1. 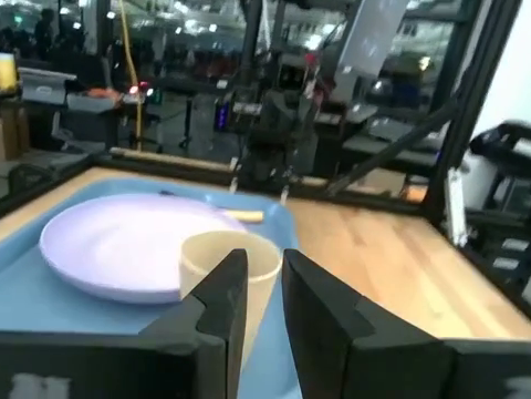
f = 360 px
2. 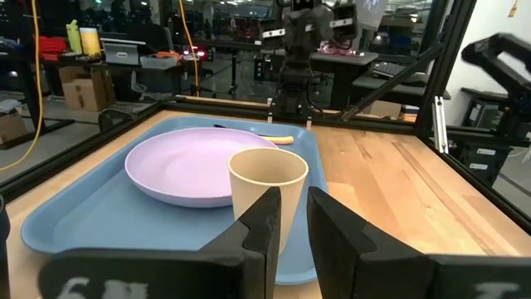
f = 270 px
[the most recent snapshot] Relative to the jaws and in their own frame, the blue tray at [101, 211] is 23.8 cm left, 14.4 cm down and 21.6 cm forward.
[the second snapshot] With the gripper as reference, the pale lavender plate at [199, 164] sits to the left.
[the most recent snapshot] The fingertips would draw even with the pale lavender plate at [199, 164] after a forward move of 36.6 cm.
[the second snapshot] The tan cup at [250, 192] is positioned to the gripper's left.
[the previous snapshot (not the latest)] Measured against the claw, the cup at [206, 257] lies left.
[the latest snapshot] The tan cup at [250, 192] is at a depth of 25.5 cm.
